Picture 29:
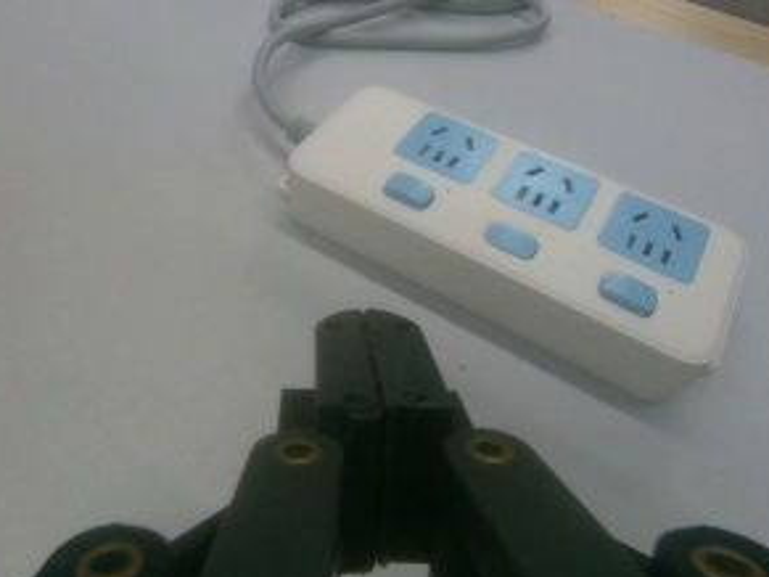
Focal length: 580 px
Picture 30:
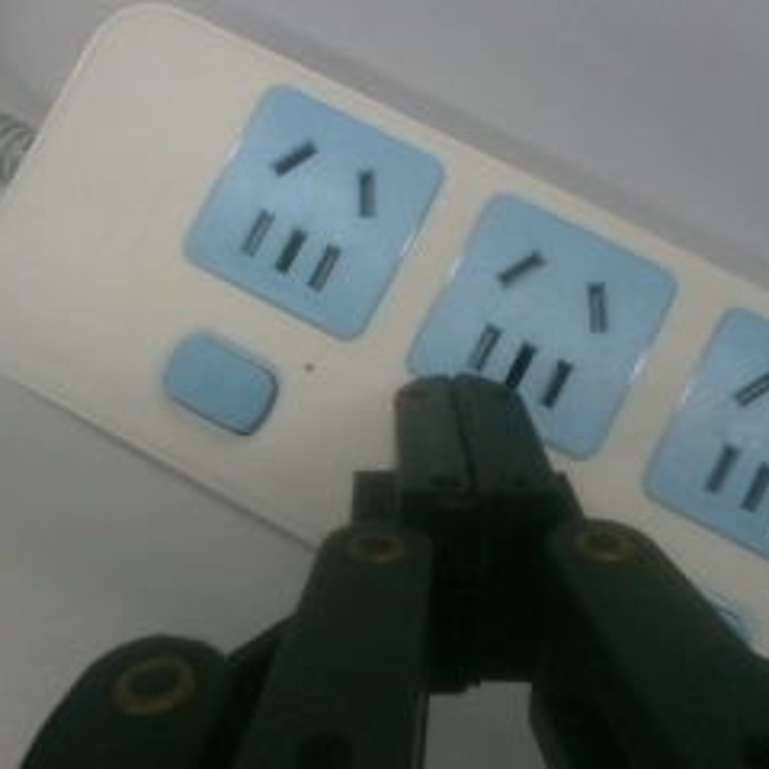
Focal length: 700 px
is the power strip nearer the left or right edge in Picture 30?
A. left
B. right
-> A.
